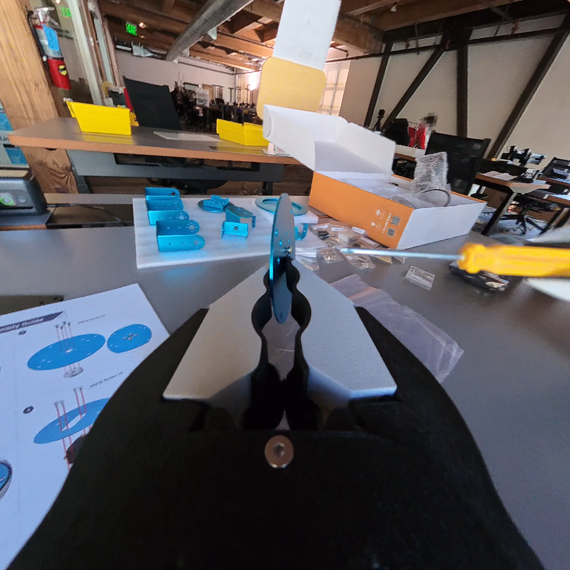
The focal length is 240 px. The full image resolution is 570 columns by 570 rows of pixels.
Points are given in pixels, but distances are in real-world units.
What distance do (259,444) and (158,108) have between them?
240.1cm

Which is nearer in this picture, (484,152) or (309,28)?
(309,28)

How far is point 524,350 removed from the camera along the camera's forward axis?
0.291 meters

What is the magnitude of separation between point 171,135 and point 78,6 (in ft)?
17.031

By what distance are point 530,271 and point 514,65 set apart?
290.91 inches

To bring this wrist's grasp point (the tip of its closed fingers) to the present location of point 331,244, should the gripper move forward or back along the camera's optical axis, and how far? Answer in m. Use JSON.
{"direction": "forward", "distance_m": 0.300}

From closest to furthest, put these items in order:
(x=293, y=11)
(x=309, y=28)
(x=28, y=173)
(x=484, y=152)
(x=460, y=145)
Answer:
(x=28, y=173) → (x=293, y=11) → (x=309, y=28) → (x=484, y=152) → (x=460, y=145)

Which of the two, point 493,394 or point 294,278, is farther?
point 493,394

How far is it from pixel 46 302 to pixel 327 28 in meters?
1.421

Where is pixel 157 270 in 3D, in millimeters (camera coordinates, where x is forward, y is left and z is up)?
(319, 170, 19)

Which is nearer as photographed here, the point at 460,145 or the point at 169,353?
the point at 169,353

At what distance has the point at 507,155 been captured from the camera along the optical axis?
3.346 m

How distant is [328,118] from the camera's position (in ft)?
2.822

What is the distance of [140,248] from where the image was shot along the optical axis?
34.8cm

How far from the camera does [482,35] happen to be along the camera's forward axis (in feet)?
15.854

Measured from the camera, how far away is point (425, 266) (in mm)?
446

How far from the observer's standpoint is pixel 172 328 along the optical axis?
243 mm

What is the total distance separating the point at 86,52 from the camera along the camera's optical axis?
159.76 inches

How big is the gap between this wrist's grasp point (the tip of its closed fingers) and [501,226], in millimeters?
4641

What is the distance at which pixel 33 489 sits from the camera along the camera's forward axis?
135mm

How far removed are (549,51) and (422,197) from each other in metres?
6.663

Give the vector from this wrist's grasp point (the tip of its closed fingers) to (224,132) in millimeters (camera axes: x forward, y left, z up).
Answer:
(1348, 379, 942)

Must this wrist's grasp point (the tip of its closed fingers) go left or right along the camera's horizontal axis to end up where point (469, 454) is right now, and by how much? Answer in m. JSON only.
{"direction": "right", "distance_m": 0.041}

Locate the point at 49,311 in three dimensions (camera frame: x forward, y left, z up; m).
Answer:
(0.236, 0.233, -0.027)

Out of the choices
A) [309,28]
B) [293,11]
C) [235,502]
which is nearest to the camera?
[235,502]

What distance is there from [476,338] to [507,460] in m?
0.147

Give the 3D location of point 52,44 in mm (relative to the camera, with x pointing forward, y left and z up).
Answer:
(1581, 1534, 1593)
